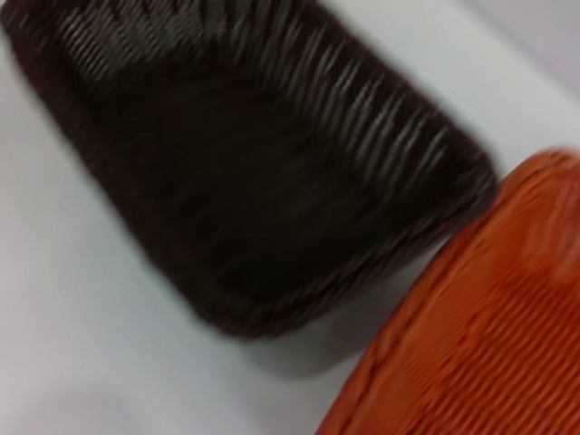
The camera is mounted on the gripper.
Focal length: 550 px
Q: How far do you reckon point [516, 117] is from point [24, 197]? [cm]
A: 37.0 cm
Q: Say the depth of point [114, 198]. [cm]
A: 29.9 cm
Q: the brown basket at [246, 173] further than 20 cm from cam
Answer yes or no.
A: Yes
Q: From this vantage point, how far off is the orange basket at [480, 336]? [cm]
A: 34.0 cm
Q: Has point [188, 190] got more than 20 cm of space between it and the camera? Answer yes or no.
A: Yes
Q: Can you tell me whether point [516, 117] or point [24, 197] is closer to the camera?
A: Point [24, 197]
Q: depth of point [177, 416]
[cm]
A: 31.0 cm
